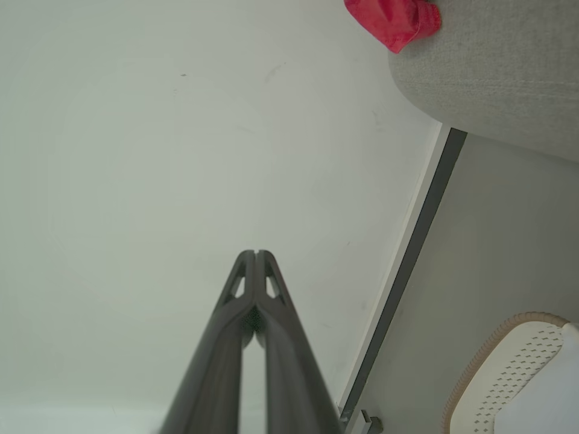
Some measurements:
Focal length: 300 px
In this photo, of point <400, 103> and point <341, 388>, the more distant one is point <341, 388>.
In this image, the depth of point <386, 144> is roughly 0.665 m.
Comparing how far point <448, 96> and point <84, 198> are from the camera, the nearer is point <448, 96>.
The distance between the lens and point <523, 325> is 0.379 m.
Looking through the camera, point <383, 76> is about 0.606 m away.
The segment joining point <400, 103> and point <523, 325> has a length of 0.451 m.
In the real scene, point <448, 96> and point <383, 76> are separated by 0.360 m, point to point.
